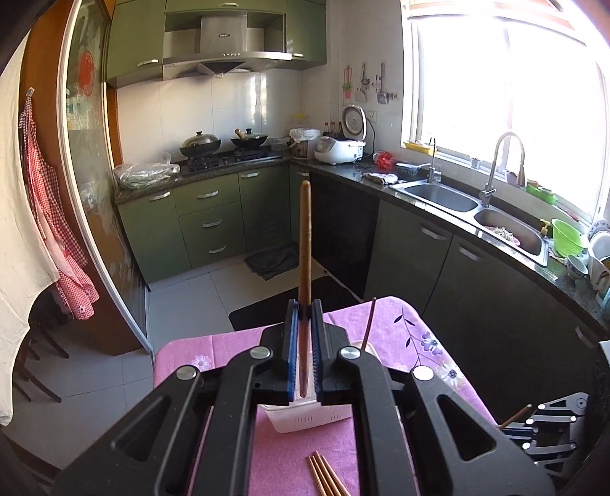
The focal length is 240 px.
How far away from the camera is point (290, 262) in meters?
1.886

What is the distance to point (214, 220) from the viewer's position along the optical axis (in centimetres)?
159.0

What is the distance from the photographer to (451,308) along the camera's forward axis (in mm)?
831

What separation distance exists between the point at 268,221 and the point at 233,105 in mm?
1102

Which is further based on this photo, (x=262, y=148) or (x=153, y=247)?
(x=262, y=148)

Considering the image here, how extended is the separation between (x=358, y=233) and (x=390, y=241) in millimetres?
228

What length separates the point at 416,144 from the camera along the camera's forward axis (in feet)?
4.230

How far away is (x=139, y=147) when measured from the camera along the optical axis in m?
1.433

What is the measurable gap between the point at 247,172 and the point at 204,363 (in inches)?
55.11

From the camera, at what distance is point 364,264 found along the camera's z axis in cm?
128.0

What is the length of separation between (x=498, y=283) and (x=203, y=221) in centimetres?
170.9

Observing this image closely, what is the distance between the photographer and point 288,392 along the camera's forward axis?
0.220 ft

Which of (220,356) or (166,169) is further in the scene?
(166,169)

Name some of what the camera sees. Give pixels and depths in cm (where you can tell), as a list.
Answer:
- brown chopstick (305,244)
- sink counter (457,202): 103.3 cm
- white utensil holder (305,418): 24.2 cm

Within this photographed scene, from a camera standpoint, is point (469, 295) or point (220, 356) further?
point (469, 295)

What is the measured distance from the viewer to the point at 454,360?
85.2 centimetres

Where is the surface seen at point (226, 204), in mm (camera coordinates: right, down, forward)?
(-539, -323, 1582)

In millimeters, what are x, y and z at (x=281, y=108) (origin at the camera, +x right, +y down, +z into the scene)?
(-207, -1355, 1942)
